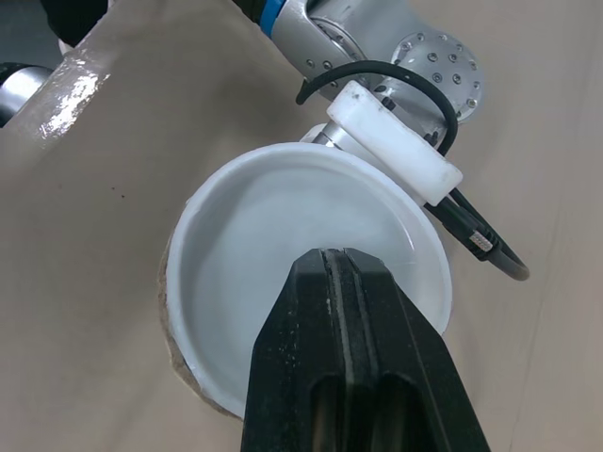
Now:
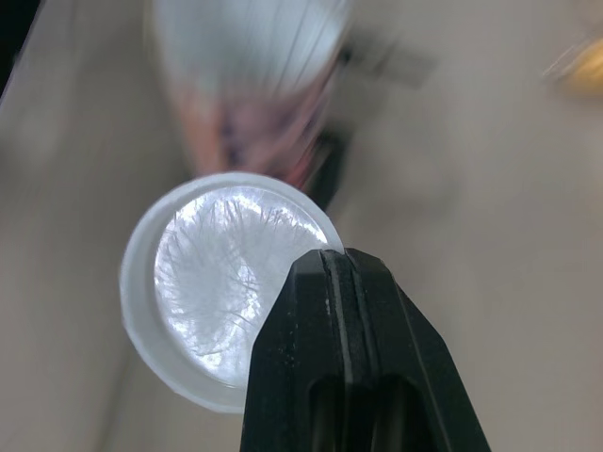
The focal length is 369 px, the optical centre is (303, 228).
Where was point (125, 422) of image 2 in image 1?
out of view
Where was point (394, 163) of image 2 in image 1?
hidden
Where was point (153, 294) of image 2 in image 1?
moved
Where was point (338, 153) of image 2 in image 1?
hidden
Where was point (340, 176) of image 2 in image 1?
hidden
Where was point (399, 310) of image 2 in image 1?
on the gripper
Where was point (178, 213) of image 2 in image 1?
moved
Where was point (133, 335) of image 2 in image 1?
moved
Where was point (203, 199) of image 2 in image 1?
moved
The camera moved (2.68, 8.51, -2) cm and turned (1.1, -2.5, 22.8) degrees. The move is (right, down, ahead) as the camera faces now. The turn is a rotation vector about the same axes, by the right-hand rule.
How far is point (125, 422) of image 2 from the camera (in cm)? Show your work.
In image 1: out of view, so can't triangulate
Depth by eye ≈ 17.3 cm
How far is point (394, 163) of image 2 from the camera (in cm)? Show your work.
In image 1: hidden, so can't triangulate
Depth by eye ≈ 24.8 cm
